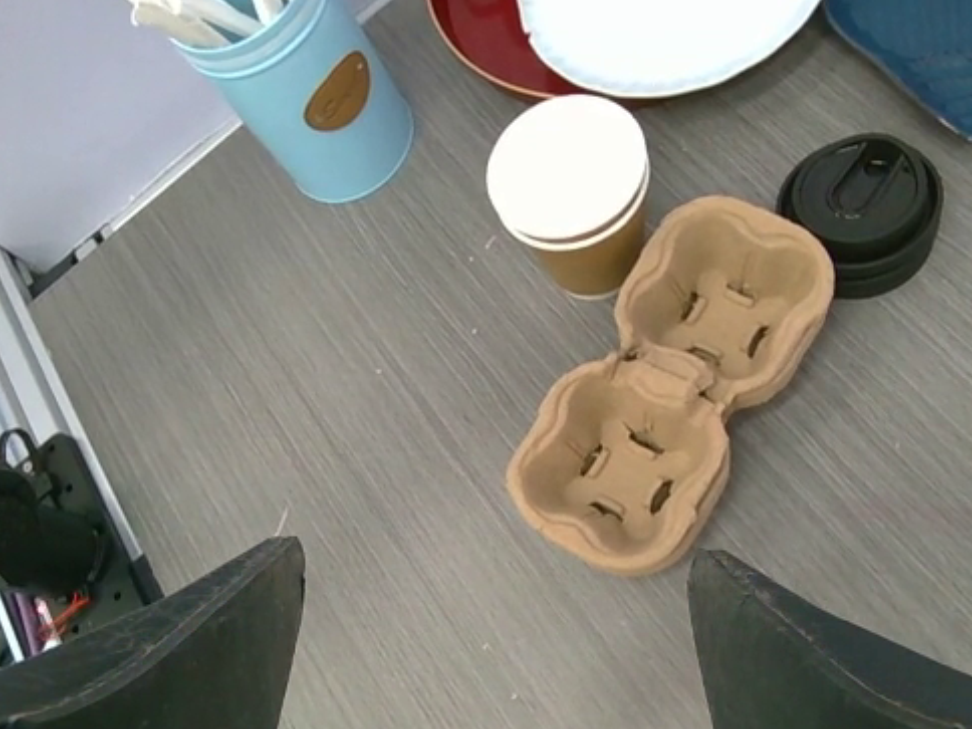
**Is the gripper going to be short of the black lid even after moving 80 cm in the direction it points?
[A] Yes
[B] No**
B

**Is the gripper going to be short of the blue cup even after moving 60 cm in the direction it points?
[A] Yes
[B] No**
B

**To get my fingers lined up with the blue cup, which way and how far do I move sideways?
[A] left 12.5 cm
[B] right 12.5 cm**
A

